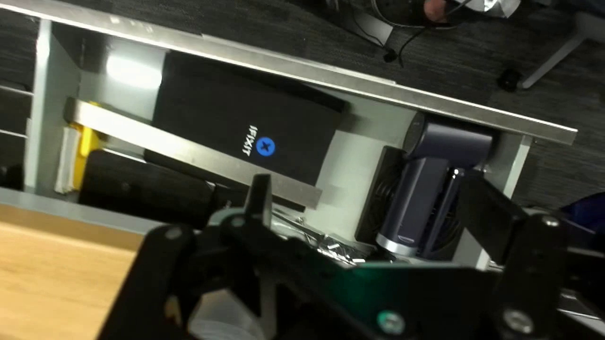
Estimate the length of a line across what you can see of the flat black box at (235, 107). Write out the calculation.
Real size: about 20.6 cm
Opposite edges: (162, 81), (330, 142)
Apparent size = sqrt((330 - 162)^2 + (142 - 81)^2) = 179 px
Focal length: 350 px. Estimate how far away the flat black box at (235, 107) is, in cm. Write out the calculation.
Depth = focal length * real size / apparent size = 350 * 20.6 / 179 = 40.3 cm
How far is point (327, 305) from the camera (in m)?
0.075
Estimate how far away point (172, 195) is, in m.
0.428
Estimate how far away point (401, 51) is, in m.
1.206
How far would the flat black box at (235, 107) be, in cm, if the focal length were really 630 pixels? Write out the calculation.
Depth = focal length * real size / apparent size = 630 * 20.6 / 179 = 72.5 cm
